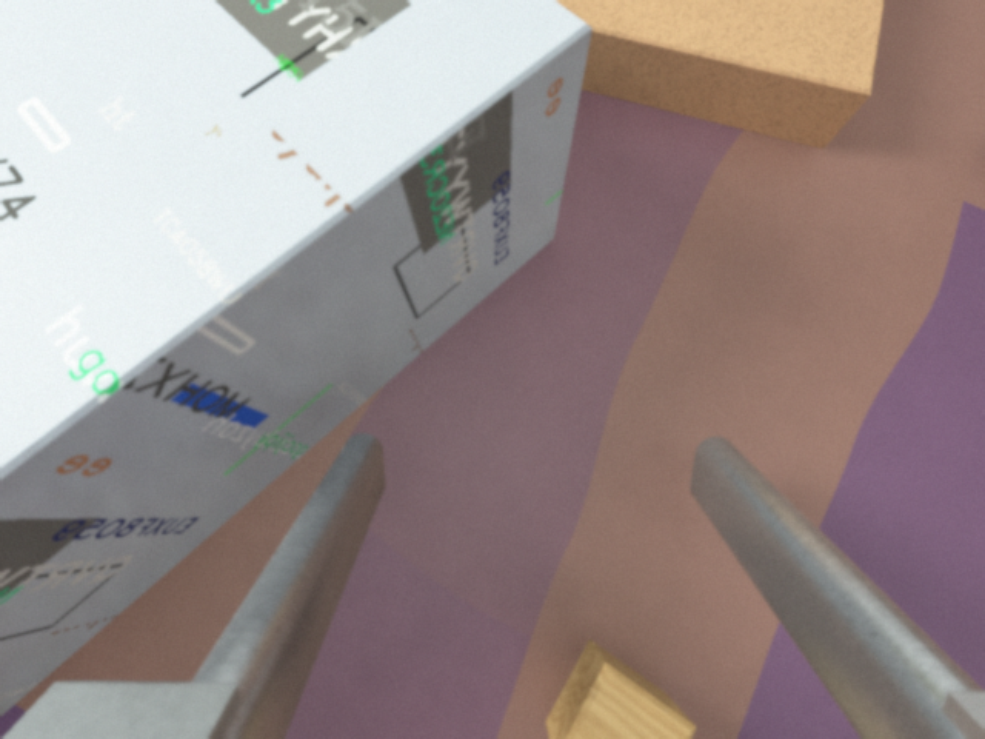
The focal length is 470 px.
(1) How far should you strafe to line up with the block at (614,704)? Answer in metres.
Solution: right by 0.013 metres
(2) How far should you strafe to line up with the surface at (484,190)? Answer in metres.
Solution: left by 0.012 metres
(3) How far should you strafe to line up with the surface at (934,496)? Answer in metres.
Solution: right by 0.101 metres
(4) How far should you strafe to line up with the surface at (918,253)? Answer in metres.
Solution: right by 0.115 metres
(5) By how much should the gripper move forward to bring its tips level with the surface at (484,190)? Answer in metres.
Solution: about 0.006 metres
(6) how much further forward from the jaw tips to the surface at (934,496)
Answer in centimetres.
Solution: about 0.9 centimetres
